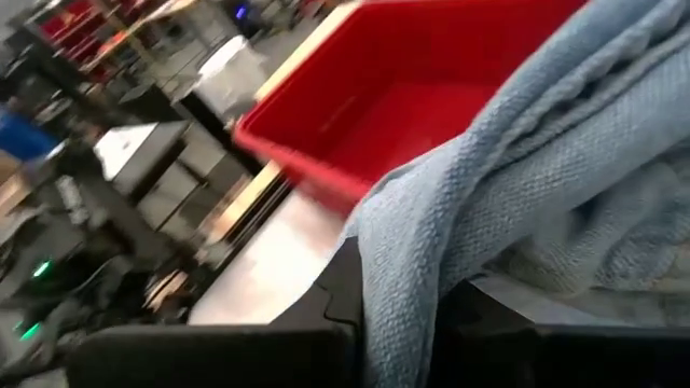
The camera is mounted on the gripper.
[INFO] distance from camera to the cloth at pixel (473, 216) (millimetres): 82
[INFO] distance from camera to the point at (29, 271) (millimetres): 461
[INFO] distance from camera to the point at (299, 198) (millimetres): 862
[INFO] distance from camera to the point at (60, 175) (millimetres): 619
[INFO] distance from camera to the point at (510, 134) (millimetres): 81
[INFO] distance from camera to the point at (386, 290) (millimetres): 71
